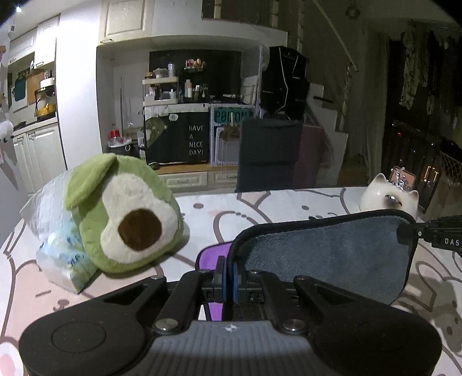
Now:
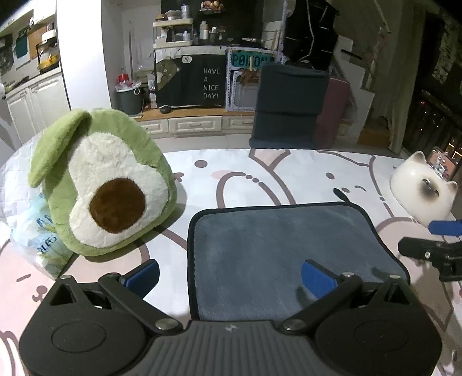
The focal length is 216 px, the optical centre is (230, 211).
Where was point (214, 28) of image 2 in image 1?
[197, 86]
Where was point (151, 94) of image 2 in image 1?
[140, 151]
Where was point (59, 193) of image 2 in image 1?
[92, 216]
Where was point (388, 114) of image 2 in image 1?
[364, 150]
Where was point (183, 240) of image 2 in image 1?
[190, 261]
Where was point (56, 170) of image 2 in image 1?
[92, 198]
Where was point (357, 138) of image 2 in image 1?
[336, 180]
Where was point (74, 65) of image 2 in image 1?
[70, 117]
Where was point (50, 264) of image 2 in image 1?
[77, 277]
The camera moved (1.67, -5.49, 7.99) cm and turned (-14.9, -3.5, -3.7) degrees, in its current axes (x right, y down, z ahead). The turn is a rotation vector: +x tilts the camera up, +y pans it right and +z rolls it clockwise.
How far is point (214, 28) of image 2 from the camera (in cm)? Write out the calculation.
In image 1: (197, 86)
Lens distortion: too large to triangulate
Depth by eye ≈ 129.0 cm
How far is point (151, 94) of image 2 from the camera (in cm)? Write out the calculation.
In image 1: (140, 151)
Lens distortion: too large to triangulate
Depth by eye ≈ 170.8 cm
